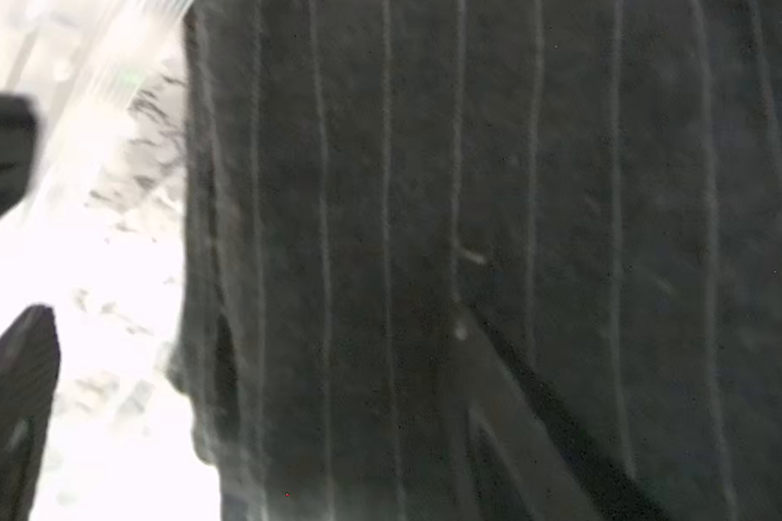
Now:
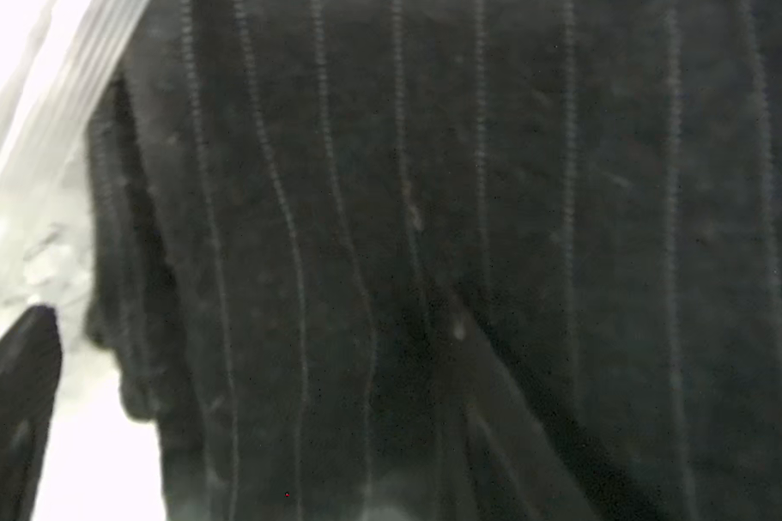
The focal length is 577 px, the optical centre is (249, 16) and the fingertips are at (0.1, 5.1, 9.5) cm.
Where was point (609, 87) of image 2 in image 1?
[652, 197]
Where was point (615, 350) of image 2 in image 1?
[668, 458]
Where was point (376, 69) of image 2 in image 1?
[436, 163]
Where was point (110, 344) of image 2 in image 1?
[187, 387]
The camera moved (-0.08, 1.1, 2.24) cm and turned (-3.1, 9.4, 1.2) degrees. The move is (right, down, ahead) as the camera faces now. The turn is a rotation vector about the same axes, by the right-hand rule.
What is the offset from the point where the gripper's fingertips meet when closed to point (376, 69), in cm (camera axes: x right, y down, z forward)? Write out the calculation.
Same point in image 1: (436, 163)
Lens distortion: small, but non-square pixels can throw off triangulation
Depth: about 10.5 cm
Right of the camera = (x - centre x) * depth / focal length = (376 - 249) * 10.5 / 577 = 2.3 cm
Down from the camera = (y - centre y) * depth / focal length = (69 - 16) * 10.5 / 577 = 1.0 cm
Offset = (right, down, depth) - fingertips = (2.3, 1.0, 10.5) - (0.1, 5.1, 9.5) = (2.2, -4.1, 1.0) cm
Between the fingers? no
